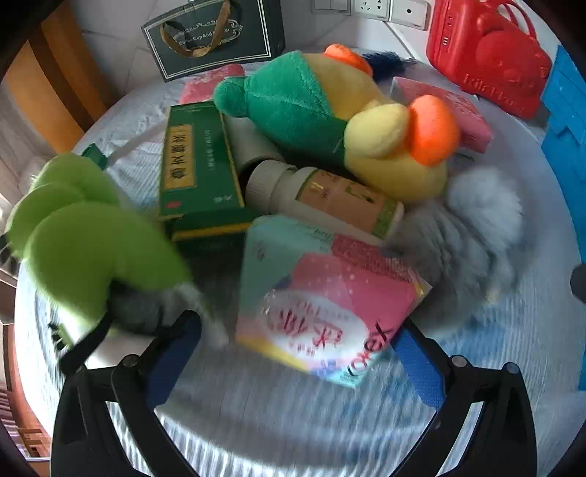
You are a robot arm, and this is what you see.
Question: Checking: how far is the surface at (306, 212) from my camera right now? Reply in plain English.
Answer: Seen from the camera, the surface at (306, 212) lies at a depth of 12.0 centimeters.

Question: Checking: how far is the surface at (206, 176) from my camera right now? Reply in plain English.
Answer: Seen from the camera, the surface at (206, 176) lies at a depth of 12.6 centimeters.

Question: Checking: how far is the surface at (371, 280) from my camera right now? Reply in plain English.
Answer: Seen from the camera, the surface at (371, 280) lies at a depth of 8.0 centimeters.

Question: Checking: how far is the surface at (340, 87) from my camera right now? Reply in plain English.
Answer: Seen from the camera, the surface at (340, 87) lies at a depth of 10.6 centimeters.

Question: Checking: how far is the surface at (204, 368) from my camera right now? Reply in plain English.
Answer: Seen from the camera, the surface at (204, 368) lies at a depth of 13.6 centimeters.

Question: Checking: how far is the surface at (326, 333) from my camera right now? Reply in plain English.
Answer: Seen from the camera, the surface at (326, 333) lies at a depth of 8.7 centimeters.

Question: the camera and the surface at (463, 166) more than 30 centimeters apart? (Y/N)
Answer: N

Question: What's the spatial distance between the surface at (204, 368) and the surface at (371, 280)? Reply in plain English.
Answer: The estimated distance from the surface at (371, 280) to the surface at (204, 368) is 13.1 centimeters.

